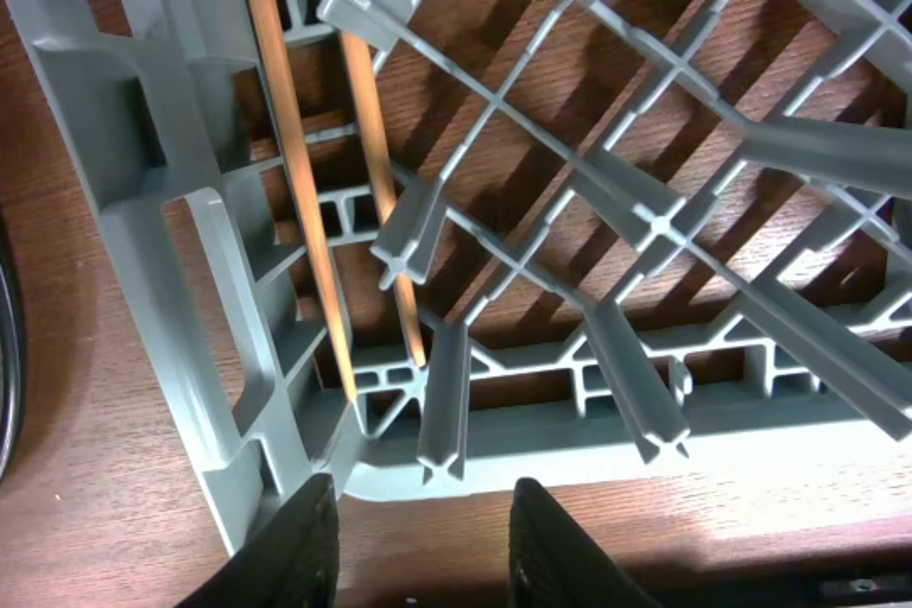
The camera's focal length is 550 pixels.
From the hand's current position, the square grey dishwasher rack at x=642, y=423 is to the right.
